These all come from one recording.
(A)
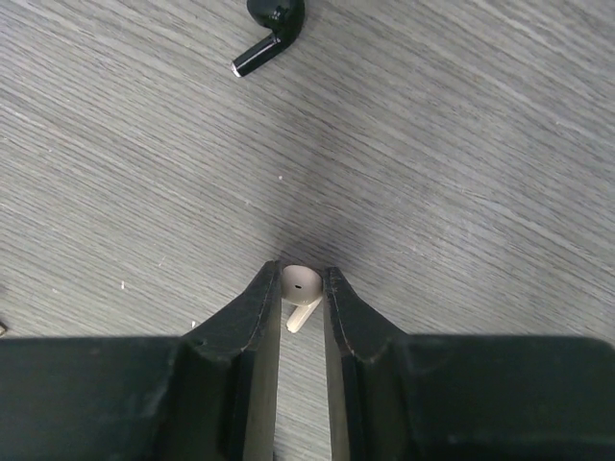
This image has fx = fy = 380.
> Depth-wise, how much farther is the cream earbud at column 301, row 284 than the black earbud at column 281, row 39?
About 1.2 inches
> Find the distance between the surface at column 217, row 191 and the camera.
About 5.7 inches
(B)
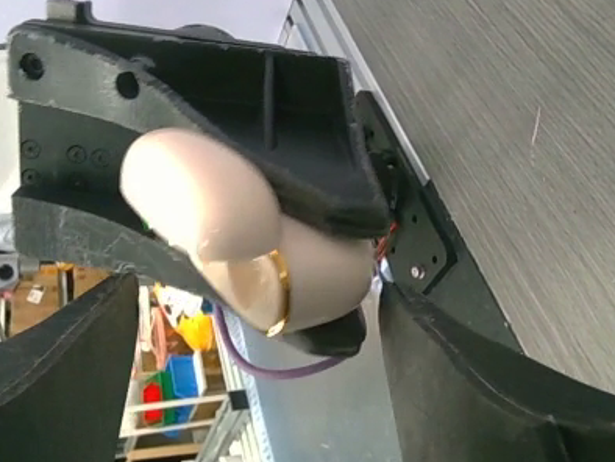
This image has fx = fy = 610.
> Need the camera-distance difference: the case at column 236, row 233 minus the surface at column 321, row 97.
About -2.5 inches
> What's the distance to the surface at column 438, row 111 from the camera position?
About 18.8 inches
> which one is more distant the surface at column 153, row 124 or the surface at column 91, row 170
The surface at column 91, row 170
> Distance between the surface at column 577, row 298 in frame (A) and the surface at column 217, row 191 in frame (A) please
About 5.9 inches
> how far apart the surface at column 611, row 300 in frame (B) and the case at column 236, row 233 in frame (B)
About 11.5 inches
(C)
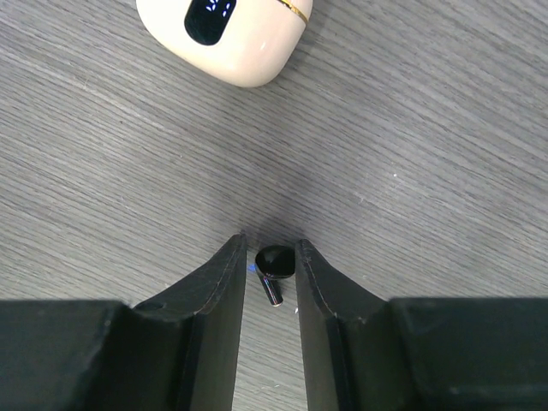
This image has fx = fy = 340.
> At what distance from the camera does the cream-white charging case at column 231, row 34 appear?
About 4.0 inches
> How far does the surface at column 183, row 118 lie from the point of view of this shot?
About 5.2 inches
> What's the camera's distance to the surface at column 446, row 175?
About 5.4 inches
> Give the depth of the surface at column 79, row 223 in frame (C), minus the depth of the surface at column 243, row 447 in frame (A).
3.3 inches
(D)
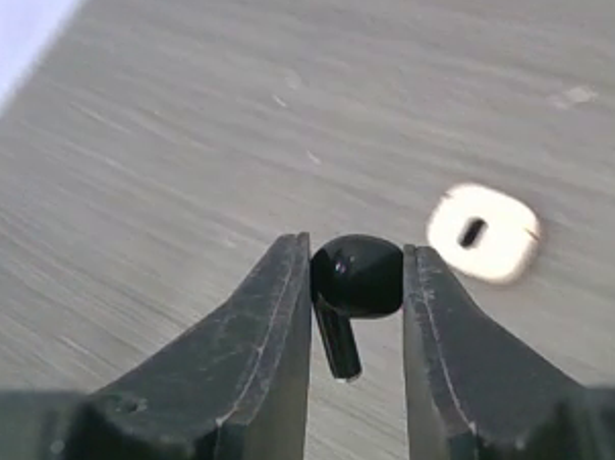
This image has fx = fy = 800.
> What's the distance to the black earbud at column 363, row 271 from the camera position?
About 5.7 inches
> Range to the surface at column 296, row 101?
About 20.4 inches
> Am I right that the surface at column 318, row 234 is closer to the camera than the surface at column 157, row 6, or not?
Yes
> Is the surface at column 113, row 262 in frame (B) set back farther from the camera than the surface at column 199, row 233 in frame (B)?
Yes
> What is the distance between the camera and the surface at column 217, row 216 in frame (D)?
About 19.8 inches
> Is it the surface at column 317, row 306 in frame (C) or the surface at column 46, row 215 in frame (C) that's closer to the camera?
The surface at column 317, row 306 in frame (C)
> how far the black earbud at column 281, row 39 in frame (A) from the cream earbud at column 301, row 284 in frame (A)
About 3.5 inches
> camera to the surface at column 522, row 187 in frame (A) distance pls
About 5.3 inches
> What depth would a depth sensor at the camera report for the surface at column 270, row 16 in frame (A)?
About 4.4 inches
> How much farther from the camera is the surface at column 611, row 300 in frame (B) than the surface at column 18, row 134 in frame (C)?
8.1 inches
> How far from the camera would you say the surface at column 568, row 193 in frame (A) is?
About 5.3 inches
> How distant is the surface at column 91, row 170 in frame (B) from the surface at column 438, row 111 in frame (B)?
About 13.3 inches
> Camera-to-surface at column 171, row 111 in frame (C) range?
About 5.2 inches
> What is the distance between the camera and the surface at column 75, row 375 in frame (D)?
About 19.5 inches
